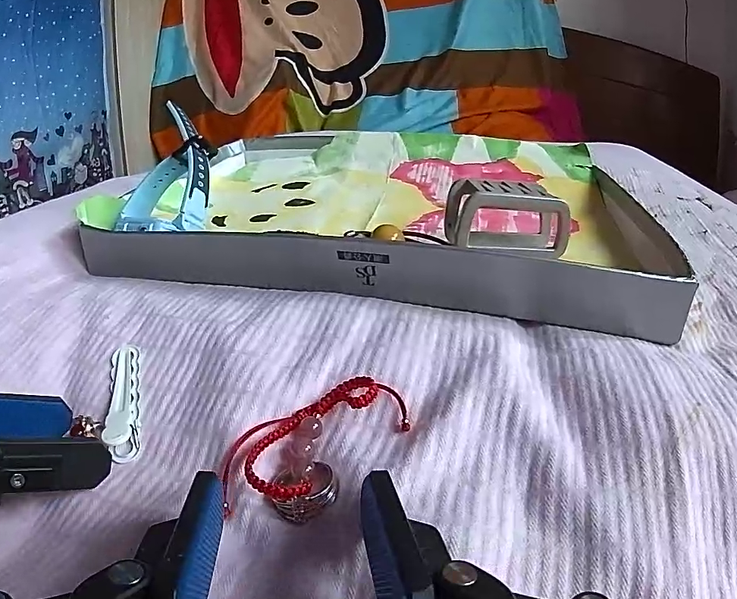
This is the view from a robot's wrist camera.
- which is deeper pixel (648,227) or pixel (233,345)
- pixel (648,227)
- For the log: distance between pixel (648,227) and pixel (208,307)? A rough figure will do.
- approximately 0.27 m
- For my depth test, please say which of pixel (202,537) and pixel (208,307) is the farther object.
- pixel (208,307)
- Estimate the real-world distance between pixel (251,547) and pixel (202,537). A rough figure will do.
- approximately 0.04 m
- What is the depth value of pixel (251,547)? A rough figure will do.
- approximately 0.12 m
